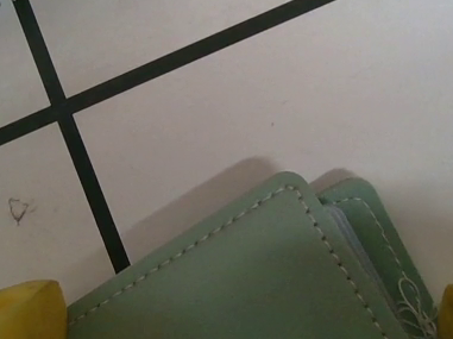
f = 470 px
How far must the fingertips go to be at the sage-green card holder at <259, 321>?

3 millimetres

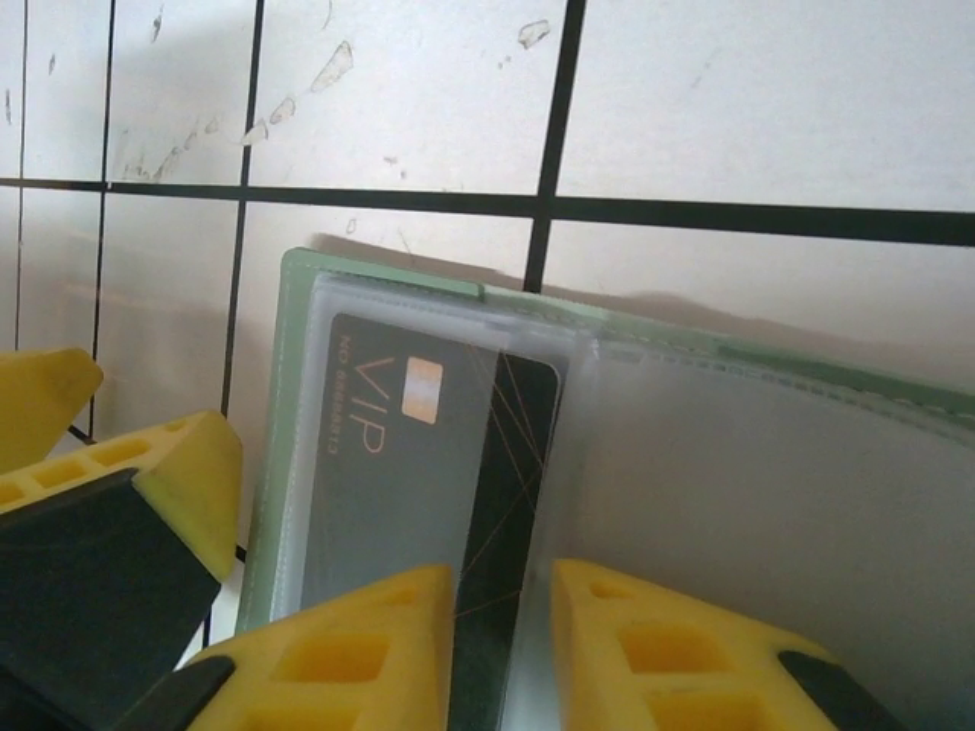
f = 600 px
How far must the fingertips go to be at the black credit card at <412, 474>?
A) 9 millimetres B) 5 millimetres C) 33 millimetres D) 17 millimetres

C) 33 millimetres

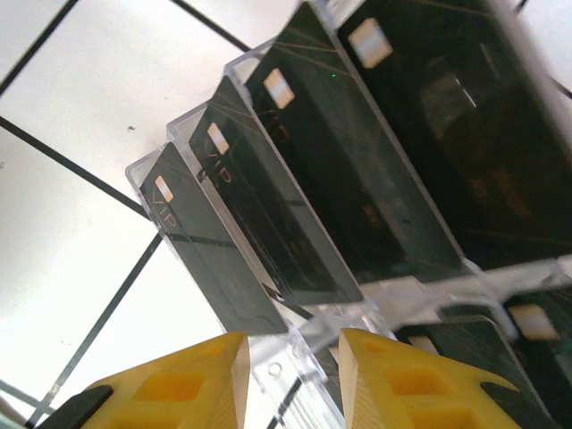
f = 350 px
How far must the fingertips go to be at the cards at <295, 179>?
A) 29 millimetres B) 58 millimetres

B) 58 millimetres

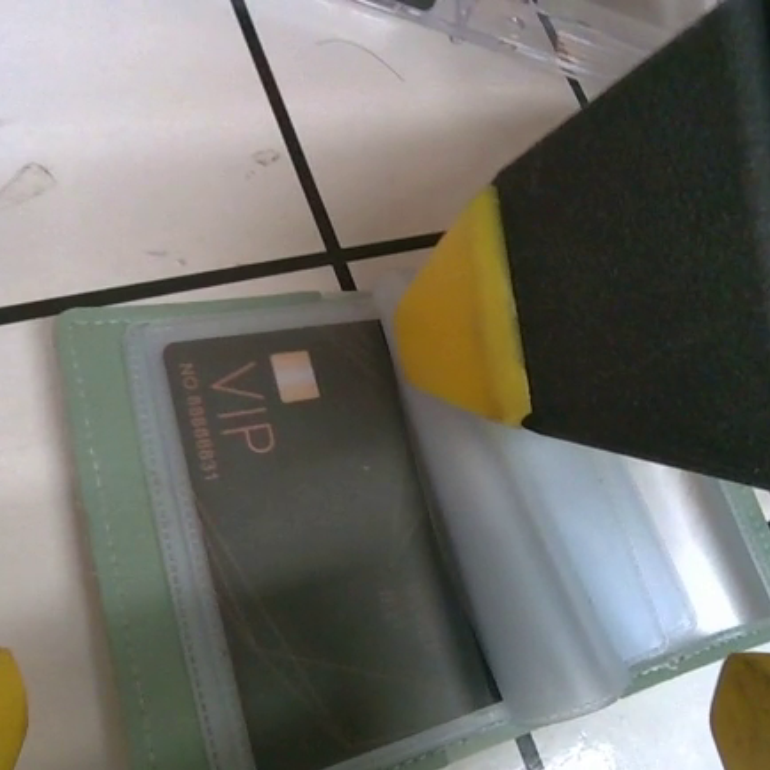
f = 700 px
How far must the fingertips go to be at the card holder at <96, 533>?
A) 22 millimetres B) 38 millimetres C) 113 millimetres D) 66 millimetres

D) 66 millimetres

